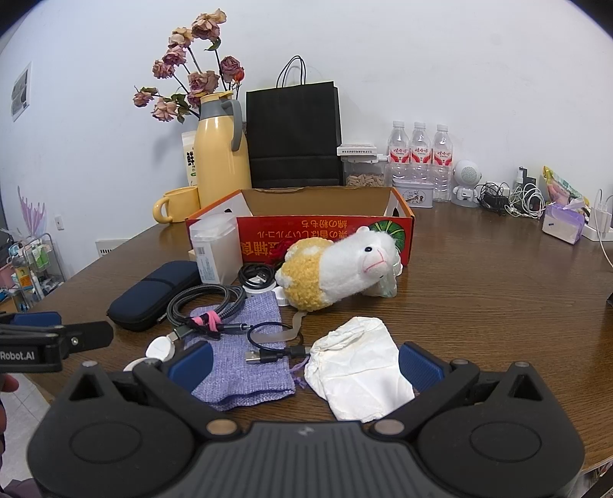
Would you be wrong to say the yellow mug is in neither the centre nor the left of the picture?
Yes
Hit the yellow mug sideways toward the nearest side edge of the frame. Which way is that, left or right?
Left
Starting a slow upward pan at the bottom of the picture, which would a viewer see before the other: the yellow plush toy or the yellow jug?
The yellow plush toy
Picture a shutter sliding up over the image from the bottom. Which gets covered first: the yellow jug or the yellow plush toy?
The yellow plush toy
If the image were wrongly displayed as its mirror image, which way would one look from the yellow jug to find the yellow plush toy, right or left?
Left
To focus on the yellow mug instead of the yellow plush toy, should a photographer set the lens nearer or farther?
Farther
